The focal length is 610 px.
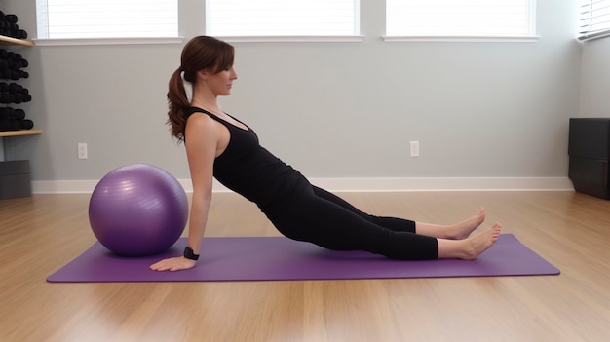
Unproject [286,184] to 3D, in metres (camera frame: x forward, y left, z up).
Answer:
(2.18, 0.06, -0.05)

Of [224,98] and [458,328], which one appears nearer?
[458,328]

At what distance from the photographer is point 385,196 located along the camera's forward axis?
409 cm

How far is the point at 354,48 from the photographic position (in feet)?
14.0

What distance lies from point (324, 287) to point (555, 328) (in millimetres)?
701

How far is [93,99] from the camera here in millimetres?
4332

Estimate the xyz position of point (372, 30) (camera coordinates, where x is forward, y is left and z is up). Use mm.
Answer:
(4270, -477, 988)

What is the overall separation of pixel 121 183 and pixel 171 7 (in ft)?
7.74

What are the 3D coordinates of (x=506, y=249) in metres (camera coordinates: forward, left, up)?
(2.44, -0.81, -0.32)

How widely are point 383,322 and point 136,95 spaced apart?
3162 mm

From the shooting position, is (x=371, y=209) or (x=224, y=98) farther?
(x=224, y=98)

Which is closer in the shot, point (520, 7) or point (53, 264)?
point (53, 264)

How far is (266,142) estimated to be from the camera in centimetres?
434

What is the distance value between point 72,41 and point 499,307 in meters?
3.59

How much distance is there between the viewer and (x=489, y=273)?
6.87 ft

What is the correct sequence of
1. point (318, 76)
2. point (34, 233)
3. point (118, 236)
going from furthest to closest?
point (318, 76), point (34, 233), point (118, 236)

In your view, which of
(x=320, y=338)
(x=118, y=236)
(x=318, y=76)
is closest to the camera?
(x=320, y=338)

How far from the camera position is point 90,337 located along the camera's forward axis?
5.10ft

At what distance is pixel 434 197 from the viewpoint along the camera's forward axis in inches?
159

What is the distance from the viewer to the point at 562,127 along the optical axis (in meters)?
4.36

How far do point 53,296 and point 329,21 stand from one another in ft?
9.81

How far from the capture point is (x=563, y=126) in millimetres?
4355

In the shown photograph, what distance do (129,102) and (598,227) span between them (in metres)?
3.11
